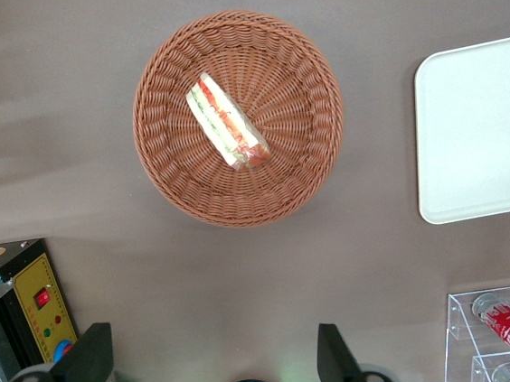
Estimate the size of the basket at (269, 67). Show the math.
Actual size ≈ 28.9 cm
Edge pixels: (163, 44), (313, 194)
Apparent size = √((313 − 163)² + (194 − 44)²) = 212 px
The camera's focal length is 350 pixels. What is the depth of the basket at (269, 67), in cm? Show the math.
Depth = focal length × actual size ÷ apparent size = 350 × 28.9 ÷ 212 = 47.7 cm
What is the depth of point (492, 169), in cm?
56.0
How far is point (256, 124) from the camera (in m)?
0.523
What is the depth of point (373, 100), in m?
0.527
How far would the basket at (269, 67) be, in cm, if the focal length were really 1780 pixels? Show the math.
Depth = focal length × actual size ÷ apparent size = 1780 × 28.9 ÷ 212 = 242.7 cm
